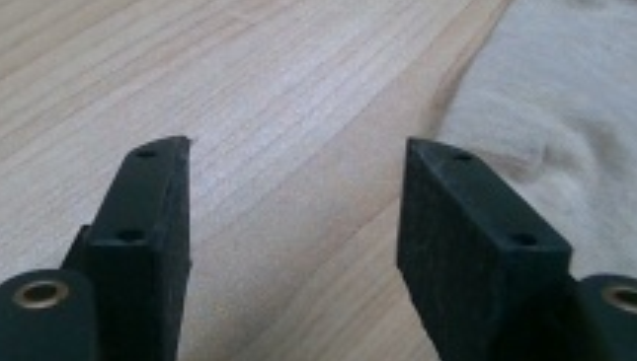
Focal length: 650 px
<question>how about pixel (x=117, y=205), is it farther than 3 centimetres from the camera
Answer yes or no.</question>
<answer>Yes.</answer>
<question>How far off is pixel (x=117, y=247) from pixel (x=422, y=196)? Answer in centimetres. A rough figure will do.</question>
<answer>I'd say 5 centimetres.</answer>
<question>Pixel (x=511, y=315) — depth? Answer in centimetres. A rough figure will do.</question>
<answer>Somewhere near 8 centimetres.</answer>
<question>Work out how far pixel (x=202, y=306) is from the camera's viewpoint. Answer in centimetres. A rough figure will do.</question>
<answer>The depth is 13 centimetres.</answer>
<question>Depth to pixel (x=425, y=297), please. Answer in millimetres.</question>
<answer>Roughly 96 millimetres.</answer>
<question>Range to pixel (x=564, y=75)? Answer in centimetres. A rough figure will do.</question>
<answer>It's 17 centimetres away.</answer>
